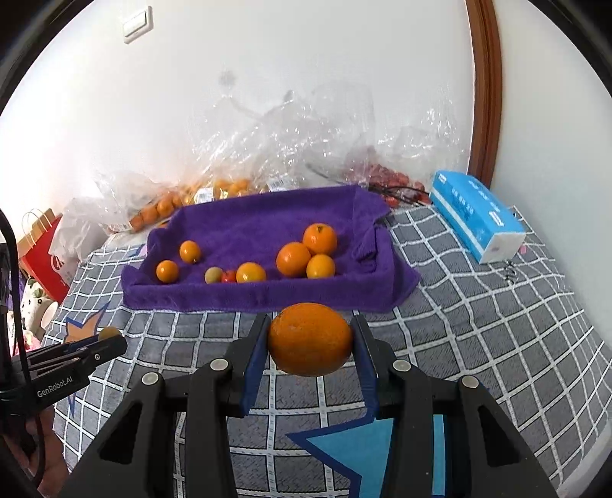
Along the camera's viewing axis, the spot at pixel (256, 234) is three hundred fifty-three millimetres out.
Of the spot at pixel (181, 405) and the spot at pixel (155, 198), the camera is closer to the spot at pixel (181, 405).
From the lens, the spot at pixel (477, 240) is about two hundred fifty millimetres away.
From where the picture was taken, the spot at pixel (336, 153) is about three hundred forty-nine millimetres away.
